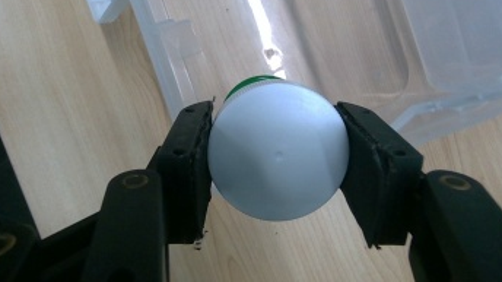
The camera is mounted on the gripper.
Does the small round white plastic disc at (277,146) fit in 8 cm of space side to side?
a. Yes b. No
a.

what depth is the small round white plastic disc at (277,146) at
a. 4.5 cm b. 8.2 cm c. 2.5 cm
b.

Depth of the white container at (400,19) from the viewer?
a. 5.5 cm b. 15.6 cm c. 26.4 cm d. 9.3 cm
c.

